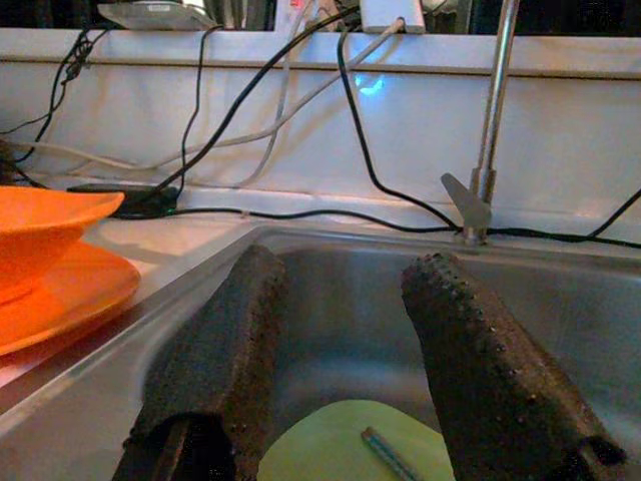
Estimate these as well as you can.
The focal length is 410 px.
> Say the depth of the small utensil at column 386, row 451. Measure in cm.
36.2 cm
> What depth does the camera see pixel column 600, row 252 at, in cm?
47.9 cm
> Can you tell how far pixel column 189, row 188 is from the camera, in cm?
57.6 cm
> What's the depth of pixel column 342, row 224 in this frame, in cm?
53.9 cm
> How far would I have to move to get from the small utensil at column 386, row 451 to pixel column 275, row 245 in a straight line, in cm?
23.1 cm
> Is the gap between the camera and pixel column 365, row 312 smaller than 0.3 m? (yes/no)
no
